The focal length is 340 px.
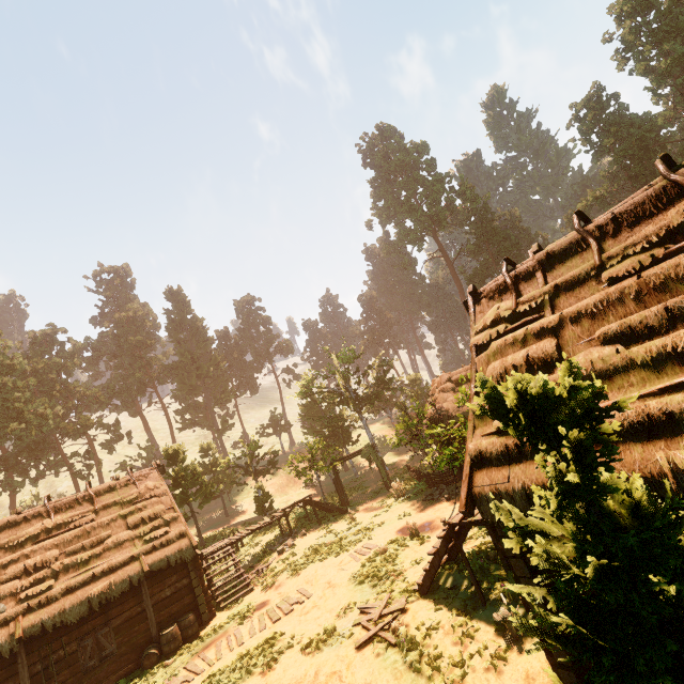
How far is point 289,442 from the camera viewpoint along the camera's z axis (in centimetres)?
6806

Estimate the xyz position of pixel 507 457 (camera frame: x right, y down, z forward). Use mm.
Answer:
(3202, 2249, 6633)

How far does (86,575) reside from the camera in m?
14.3

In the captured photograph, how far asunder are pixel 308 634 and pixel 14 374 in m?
43.9

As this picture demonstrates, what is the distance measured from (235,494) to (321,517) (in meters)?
25.6

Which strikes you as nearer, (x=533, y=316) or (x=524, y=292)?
(x=533, y=316)

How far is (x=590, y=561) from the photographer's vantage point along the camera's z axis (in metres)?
3.06

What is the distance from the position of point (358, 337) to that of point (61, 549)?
200 ft

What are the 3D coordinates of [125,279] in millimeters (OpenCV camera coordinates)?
(-39847, -11511, 62969)

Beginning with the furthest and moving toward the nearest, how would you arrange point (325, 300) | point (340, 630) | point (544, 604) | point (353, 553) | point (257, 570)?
point (325, 300)
point (257, 570)
point (353, 553)
point (340, 630)
point (544, 604)

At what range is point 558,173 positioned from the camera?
7925cm

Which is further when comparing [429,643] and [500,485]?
[429,643]

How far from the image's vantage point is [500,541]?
6660 millimetres

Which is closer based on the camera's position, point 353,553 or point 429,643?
point 429,643

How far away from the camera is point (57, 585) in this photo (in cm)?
1395

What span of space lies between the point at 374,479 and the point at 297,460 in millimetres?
9921

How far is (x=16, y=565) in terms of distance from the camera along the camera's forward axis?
14359 millimetres

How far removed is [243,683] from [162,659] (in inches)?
237

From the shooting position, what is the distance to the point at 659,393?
5117 mm

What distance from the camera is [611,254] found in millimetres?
7125

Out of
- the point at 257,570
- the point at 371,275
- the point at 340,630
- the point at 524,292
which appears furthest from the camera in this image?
the point at 371,275

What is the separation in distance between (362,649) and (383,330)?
56903 millimetres

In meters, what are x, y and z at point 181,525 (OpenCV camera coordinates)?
(-8.08, 9.20, 17.17)
